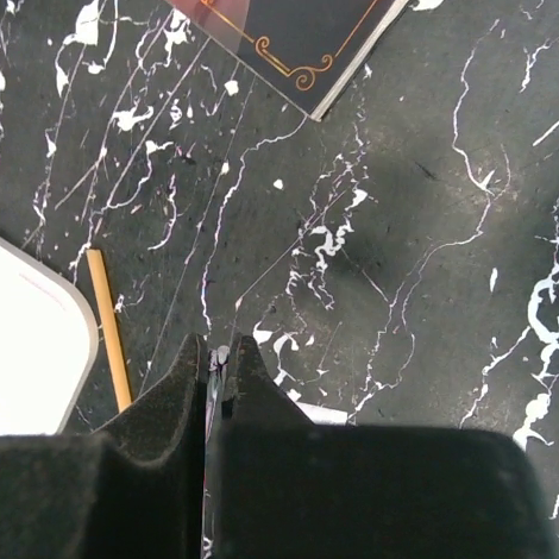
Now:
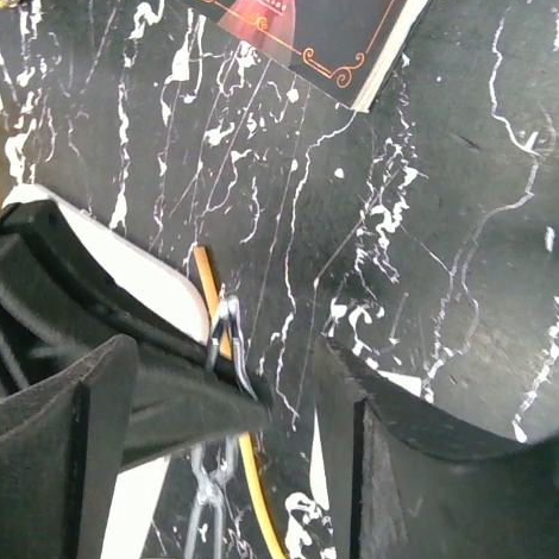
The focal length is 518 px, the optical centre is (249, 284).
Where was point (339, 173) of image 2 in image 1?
[279, 184]
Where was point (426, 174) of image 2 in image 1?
[376, 198]
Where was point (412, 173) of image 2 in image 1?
[360, 195]
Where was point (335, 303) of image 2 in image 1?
[259, 328]
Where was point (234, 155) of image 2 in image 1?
[150, 145]
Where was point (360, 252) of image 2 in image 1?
[294, 274]
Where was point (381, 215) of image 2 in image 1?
[321, 237]
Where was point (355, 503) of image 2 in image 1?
on the gripper
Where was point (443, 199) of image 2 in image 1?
[390, 226]
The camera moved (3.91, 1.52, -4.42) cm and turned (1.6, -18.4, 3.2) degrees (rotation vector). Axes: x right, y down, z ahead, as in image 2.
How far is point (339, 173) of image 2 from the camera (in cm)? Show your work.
Same point in image 1: (279, 184)
Lens distortion: small
With the camera's turn undone = (279, 184) rotated by (-1.6, 18.4, -3.2) degrees = (449, 186)
Disparity in x = 449 - 339 = 110 px
Pixels from centre = 449 - 249 = 200 px
Depth = (focal length * move right - pixels from centre * move ahead) / disparity = (518 * 3.91 - 200 * (-4.42)) / 110 = (2025.38 - (-884)) / 110 = 2909.38 / 110 = 26.4 cm
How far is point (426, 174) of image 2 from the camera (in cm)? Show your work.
Same point in image 1: (376, 198)
Lens distortion: small
With the camera's turn undone = (376, 198) rotated by (-1.6, 18.4, -3.2) degrees = (568, 189)
Disparity in x = 568 - 426 = 142 px
Pixels from centre = 568 - 249 = 319 px
Depth = (focal length * move right - pixels from centre * move ahead) / disparity = (518 * 3.91 - 319 * (-4.42)) / 142 = (2025.38 - (-1409.98)) / 142 = 3435.36 / 142 = 24.2 cm
